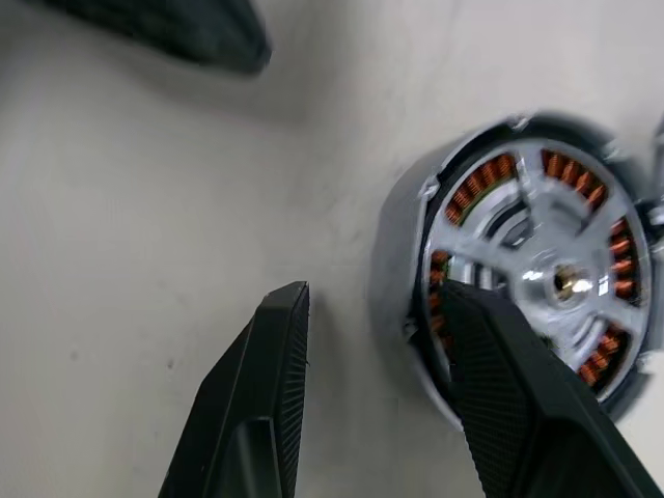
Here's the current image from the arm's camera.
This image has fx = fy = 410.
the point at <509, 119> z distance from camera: 10 centimetres
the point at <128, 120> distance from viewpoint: 10 centimetres
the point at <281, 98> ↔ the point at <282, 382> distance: 8 centimetres
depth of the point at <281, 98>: 12 centimetres
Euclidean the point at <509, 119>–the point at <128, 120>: 10 centimetres
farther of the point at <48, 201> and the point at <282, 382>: the point at <48, 201>
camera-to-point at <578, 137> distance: 11 centimetres
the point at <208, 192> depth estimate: 11 centimetres
